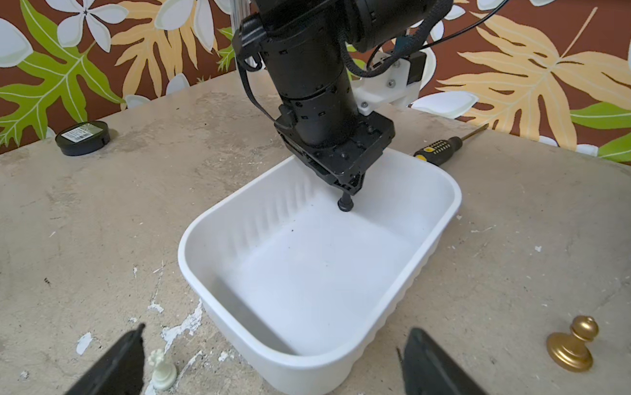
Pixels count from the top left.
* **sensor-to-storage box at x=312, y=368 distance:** 195 mm
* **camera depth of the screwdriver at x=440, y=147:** 455 mm
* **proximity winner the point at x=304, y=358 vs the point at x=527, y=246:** the point at x=304, y=358
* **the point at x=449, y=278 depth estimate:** 327 mm
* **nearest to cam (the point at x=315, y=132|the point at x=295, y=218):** the point at x=315, y=132
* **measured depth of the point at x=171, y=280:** 313 mm
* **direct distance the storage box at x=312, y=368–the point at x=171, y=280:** 183 mm
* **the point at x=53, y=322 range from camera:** 273 mm
